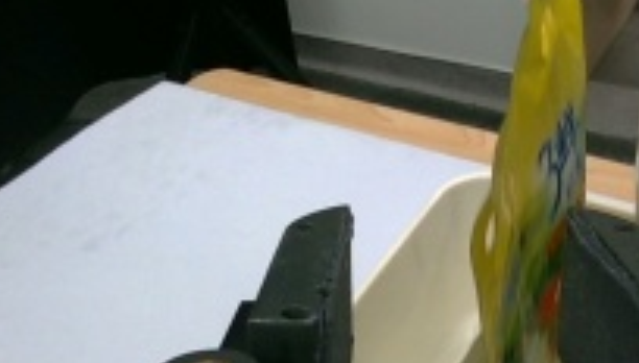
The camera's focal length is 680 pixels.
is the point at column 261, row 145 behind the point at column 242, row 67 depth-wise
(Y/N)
N
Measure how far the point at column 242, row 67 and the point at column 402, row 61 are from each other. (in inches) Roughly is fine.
It's about 15 in.
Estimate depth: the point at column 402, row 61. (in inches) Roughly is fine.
67 in, roughly.
